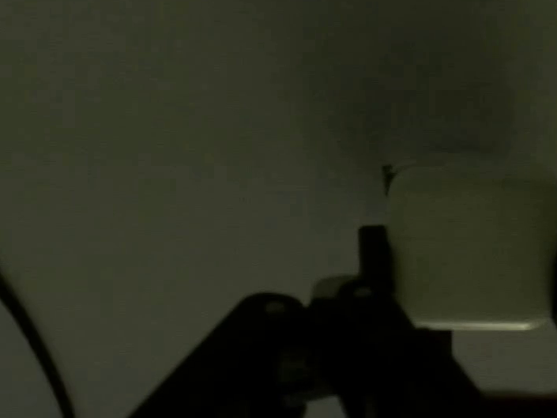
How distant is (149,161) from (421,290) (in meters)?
0.096

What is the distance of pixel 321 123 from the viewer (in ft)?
0.584

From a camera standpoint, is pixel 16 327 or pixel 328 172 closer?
pixel 328 172

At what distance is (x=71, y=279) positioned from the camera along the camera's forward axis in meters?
0.209

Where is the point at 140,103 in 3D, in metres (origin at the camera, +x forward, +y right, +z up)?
(0.185, -0.041, 0.032)

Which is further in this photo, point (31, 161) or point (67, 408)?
point (67, 408)

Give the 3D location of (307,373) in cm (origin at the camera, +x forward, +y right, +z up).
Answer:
(11.8, 0.6, -3.3)

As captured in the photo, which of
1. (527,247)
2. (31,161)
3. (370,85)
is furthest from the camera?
(31,161)

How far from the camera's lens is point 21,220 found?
8.03 inches

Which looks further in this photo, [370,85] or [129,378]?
[129,378]

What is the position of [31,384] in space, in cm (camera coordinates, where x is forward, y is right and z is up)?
(22.6, -8.7, -6.3)

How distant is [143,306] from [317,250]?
64mm

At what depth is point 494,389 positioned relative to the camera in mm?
202

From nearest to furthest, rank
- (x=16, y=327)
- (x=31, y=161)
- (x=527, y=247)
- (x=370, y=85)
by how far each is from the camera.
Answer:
(x=527, y=247), (x=370, y=85), (x=31, y=161), (x=16, y=327)

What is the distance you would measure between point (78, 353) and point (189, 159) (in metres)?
0.085

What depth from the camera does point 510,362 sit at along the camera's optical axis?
0.645 ft

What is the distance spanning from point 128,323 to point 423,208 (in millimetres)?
120

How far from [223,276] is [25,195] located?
68 millimetres

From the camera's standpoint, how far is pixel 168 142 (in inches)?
7.40

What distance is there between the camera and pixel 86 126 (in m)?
0.190

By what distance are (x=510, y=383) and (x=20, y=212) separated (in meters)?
0.177

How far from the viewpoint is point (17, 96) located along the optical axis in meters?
0.190

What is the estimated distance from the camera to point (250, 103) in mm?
180
